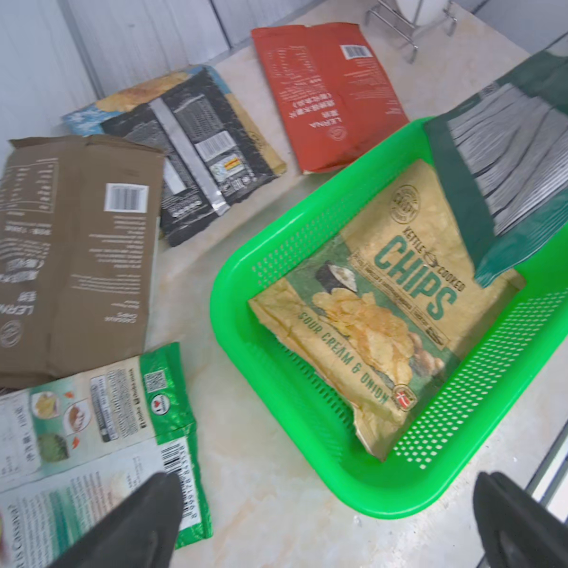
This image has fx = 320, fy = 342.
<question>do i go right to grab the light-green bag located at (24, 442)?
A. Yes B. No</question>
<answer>B. No</answer>
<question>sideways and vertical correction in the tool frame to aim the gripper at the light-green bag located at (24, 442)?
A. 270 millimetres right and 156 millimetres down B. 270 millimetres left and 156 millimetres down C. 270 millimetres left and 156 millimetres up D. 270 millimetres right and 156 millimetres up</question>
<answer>B. 270 millimetres left and 156 millimetres down</answer>
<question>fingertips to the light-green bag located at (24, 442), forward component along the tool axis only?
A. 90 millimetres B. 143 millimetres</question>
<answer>B. 143 millimetres</answer>
